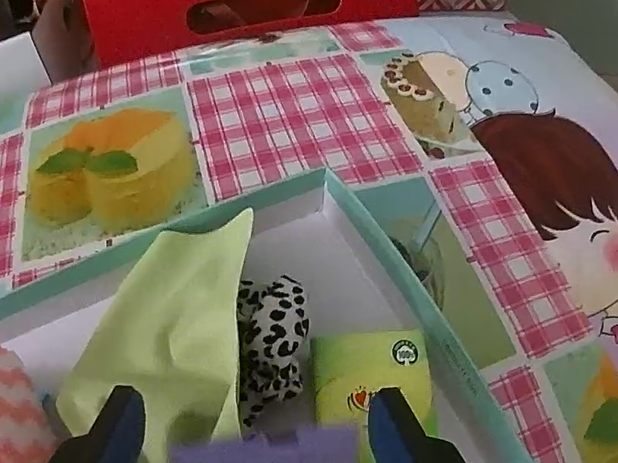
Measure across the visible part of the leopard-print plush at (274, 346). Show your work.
Physical size ≈ 4.4 cm
Edge pixels: (272, 281), (276, 403)
Size in pixels = sqrt((276 - 272)^2 + (403 - 281)^2) = 122 px
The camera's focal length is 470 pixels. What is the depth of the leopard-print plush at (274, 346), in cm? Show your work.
Depth = focal length * physical size / size in pixels = 470 * 4.4 / 122 = 17.0 cm
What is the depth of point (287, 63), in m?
0.313
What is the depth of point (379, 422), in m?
0.105
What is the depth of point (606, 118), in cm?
26.0
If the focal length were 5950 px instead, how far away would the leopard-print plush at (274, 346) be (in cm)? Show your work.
Depth = focal length * physical size / size in pixels = 5950 * 4.4 / 122 = 214.6 cm
